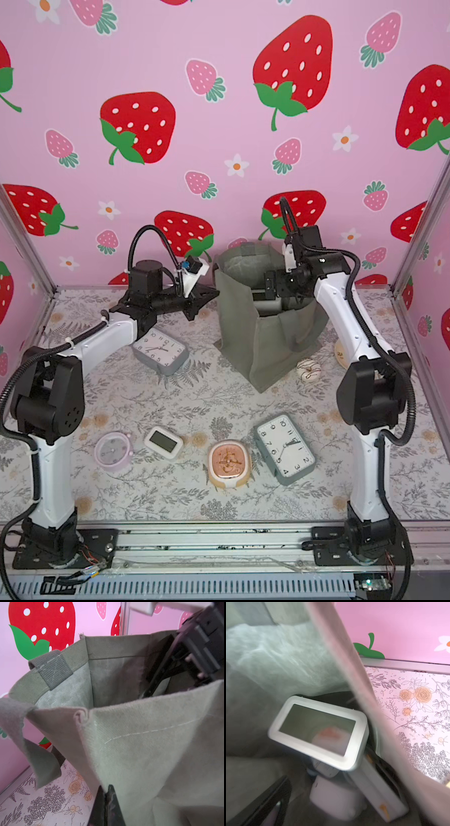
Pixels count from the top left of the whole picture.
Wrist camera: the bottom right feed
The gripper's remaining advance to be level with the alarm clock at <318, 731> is 7.3 centimetres.
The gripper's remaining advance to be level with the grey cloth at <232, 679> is 6.6 centimetres.
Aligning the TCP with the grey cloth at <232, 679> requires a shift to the left.
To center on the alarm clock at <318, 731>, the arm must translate left.
